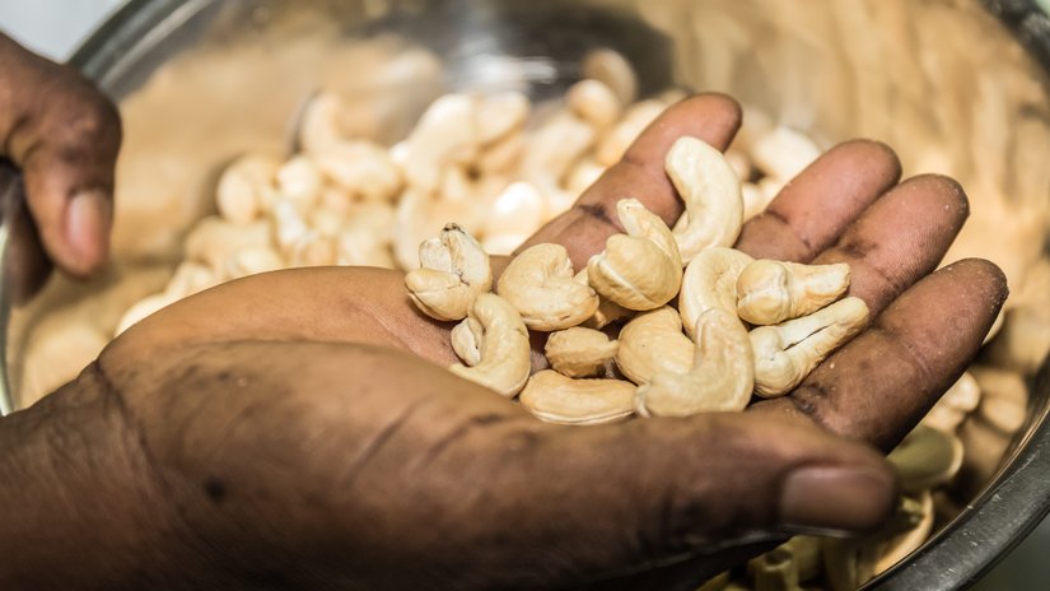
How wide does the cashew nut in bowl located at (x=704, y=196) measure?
roughly 0.5 in

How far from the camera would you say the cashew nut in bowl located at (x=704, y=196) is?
roughly 14.1 in

